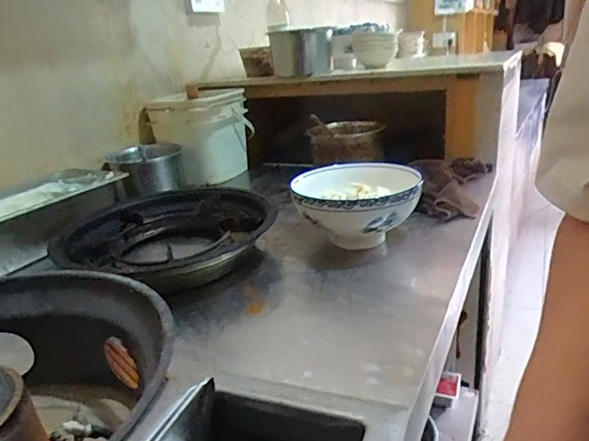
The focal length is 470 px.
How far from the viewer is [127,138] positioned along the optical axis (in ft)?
3.648

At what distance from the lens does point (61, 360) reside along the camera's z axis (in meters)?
0.455

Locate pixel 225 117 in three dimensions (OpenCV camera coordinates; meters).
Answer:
(-0.161, -0.239, 1.082)

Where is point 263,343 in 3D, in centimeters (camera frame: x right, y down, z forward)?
(-3.4, 13.4, 50.8)

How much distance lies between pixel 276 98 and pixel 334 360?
0.875 metres

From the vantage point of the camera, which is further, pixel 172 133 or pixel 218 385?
pixel 172 133

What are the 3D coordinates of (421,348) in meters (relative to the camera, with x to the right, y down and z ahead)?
(0.130, 0.130, 0.475)

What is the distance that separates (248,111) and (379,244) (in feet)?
1.951

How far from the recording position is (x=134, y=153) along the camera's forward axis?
108.4 centimetres

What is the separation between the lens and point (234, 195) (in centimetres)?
88.9

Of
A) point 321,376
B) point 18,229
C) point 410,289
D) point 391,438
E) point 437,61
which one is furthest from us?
point 437,61

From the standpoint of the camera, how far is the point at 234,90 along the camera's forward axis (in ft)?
3.731

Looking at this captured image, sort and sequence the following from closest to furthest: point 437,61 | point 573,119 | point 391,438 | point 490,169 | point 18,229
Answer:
1. point 391,438
2. point 573,119
3. point 18,229
4. point 490,169
5. point 437,61

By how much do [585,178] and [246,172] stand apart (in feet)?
3.164

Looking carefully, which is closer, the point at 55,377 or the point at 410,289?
the point at 55,377

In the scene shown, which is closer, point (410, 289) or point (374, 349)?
point (374, 349)

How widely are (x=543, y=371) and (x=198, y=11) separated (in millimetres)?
1216

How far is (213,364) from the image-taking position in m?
0.480

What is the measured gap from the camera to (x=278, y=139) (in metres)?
1.222

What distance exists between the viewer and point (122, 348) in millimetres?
416

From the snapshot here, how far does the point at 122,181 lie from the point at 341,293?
1.634ft

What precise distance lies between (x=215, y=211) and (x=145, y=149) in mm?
326

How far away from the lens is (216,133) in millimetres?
1085
